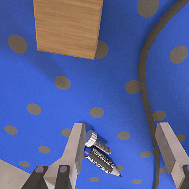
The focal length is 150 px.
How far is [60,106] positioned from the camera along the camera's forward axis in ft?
0.559

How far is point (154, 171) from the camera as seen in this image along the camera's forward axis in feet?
0.731

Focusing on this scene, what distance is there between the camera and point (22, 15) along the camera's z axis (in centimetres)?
12.3

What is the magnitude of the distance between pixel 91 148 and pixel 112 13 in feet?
0.512

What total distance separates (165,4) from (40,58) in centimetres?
11.7

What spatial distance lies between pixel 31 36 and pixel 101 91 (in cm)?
8.1

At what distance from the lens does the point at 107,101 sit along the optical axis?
0.162 meters

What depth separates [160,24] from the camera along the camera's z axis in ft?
0.366

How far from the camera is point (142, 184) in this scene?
0.249 m

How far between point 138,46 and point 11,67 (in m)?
0.123

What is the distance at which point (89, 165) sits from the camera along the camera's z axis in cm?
22.8

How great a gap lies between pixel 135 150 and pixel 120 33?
0.158 m

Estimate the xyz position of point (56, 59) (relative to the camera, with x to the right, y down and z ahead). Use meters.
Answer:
(-0.036, -0.033, 0.141)

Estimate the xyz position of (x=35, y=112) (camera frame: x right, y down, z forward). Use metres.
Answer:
(-0.068, 0.021, 0.178)

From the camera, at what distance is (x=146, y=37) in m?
0.123

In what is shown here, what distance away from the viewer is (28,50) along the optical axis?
138mm

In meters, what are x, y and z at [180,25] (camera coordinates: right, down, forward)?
(0.071, -0.058, 0.116)
